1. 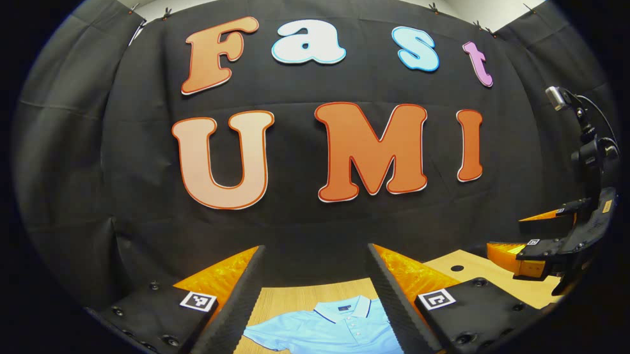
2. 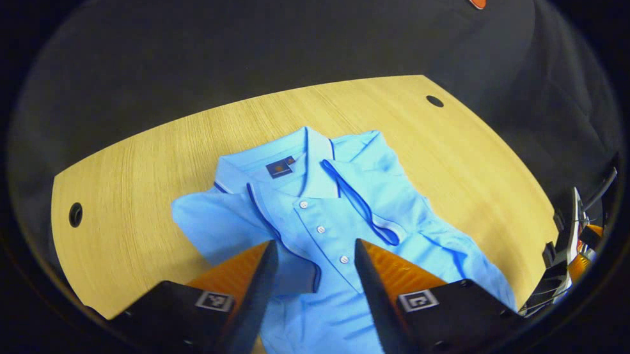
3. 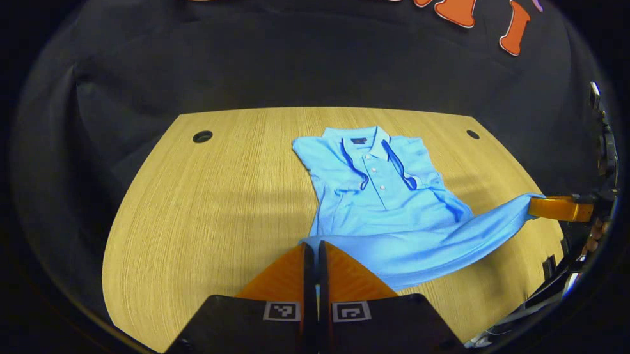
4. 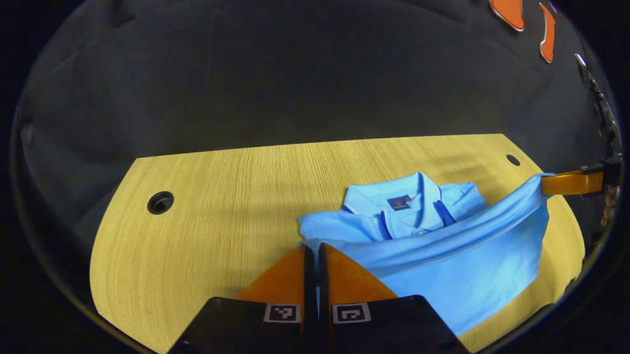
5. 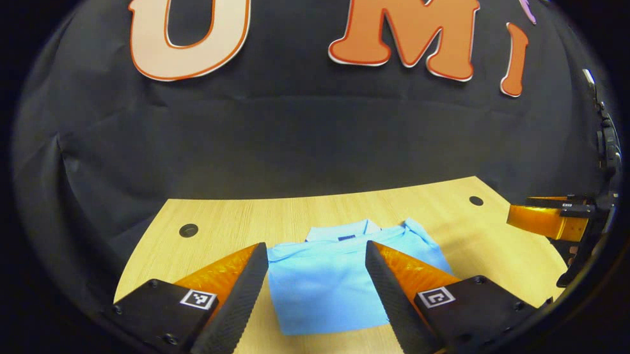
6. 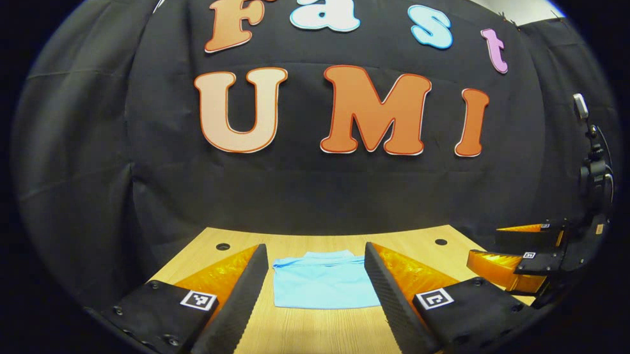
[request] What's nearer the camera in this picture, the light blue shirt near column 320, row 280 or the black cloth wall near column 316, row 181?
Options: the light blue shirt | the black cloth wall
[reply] the light blue shirt
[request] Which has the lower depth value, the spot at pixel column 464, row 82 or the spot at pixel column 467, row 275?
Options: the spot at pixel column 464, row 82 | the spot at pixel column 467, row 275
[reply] the spot at pixel column 467, row 275
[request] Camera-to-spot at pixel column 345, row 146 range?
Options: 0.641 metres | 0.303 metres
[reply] 0.641 metres
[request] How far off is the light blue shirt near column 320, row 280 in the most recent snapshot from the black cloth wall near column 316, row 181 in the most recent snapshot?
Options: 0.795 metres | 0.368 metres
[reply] 0.368 metres
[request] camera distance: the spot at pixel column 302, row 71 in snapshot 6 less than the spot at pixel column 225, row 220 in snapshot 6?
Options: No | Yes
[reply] Yes
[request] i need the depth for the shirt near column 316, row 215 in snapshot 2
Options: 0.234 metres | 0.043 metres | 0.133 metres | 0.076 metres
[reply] 0.234 metres
